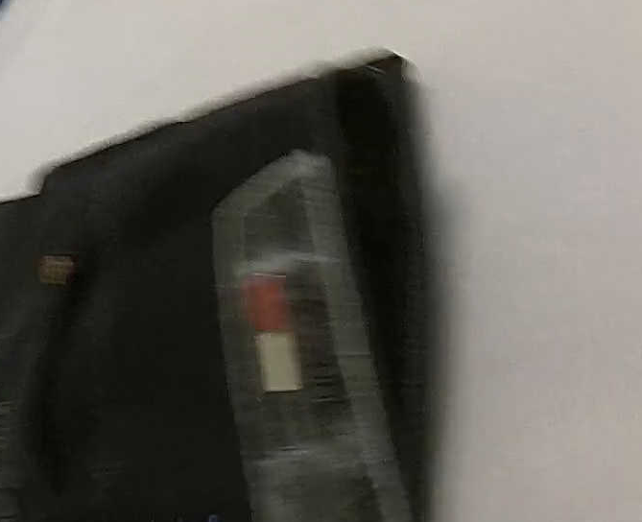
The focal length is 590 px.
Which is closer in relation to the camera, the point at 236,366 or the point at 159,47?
the point at 236,366

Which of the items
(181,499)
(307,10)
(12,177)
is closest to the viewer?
(181,499)

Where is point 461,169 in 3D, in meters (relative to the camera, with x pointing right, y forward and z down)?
(0.040, 0.167, -0.027)

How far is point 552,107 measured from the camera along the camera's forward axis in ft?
0.526

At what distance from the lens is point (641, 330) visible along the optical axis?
117mm

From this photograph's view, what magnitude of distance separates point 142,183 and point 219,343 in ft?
0.205

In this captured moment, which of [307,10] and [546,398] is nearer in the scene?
[546,398]

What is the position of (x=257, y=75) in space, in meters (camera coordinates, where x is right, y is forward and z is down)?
(-0.024, 0.250, -0.082)

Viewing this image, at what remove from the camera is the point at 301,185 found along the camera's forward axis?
0.153 metres

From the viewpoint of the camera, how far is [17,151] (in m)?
0.395

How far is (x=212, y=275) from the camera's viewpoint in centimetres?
16.3

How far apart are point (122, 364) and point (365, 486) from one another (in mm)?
86

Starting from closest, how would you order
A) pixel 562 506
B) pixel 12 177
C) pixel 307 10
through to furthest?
pixel 562 506 < pixel 307 10 < pixel 12 177

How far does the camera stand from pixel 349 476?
5.04 inches

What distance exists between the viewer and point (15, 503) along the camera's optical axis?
176 millimetres

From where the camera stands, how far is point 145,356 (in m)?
0.168

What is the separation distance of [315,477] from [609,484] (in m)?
0.068

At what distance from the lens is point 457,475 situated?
0.123 meters

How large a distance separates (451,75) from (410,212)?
0.064 metres

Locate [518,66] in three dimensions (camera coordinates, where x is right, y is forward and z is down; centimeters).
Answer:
(6.3, 17.5, -6.3)

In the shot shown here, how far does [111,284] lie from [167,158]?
44mm

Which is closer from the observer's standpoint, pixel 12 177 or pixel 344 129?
pixel 344 129

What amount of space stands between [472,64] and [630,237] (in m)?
0.083
